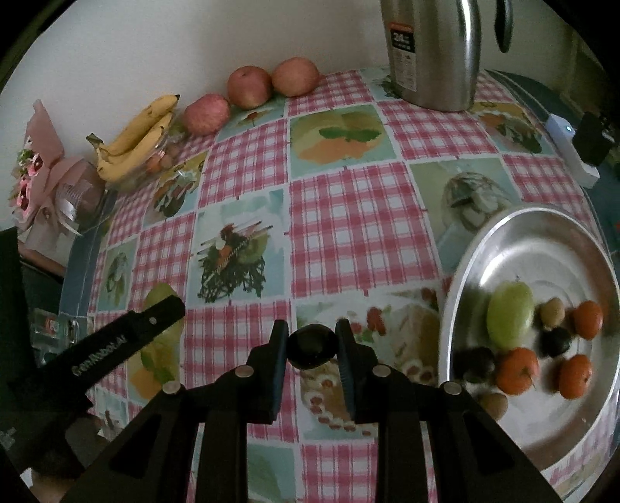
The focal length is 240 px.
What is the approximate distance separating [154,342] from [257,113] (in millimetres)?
360

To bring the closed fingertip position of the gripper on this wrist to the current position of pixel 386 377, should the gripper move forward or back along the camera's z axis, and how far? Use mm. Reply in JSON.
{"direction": "back", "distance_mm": 59}

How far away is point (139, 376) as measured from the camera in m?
0.218

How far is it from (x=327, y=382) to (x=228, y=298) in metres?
0.118

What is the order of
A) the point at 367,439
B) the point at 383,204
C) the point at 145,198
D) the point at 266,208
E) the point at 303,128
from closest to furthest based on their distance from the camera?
the point at 367,439 < the point at 383,204 < the point at 266,208 < the point at 303,128 < the point at 145,198

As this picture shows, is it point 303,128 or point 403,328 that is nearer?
point 403,328

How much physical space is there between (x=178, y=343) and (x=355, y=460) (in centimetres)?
20.6

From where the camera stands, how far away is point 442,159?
201 millimetres

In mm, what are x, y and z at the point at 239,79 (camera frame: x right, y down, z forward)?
(-110, -294, 278)

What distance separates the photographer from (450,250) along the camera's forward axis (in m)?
0.173

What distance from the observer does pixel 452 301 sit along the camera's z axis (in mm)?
132

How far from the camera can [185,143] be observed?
356 millimetres

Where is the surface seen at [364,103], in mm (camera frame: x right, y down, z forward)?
(75, -220, 260)

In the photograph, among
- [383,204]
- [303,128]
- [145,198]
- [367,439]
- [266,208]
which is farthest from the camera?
[145,198]

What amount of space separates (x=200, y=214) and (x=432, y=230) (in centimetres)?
25.7

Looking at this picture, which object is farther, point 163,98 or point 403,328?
point 163,98

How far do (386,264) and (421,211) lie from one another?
0.059 m

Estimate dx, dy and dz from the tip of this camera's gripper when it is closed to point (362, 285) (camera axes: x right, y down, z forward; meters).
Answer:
(0.041, -0.021, 0.057)

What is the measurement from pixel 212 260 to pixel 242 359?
0.108 m

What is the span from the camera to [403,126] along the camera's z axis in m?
0.227

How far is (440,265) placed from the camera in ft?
0.565

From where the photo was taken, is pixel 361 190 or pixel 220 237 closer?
pixel 361 190

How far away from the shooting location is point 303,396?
168 mm

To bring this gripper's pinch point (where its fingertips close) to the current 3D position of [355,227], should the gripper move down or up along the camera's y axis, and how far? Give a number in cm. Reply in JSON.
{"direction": "up", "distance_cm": 7.0}

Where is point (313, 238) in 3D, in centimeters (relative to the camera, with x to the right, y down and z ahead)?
(0.4, -2.4, 21.1)

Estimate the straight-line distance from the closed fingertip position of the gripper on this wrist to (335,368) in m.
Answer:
0.062

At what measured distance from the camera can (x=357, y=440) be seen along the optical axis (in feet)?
0.473
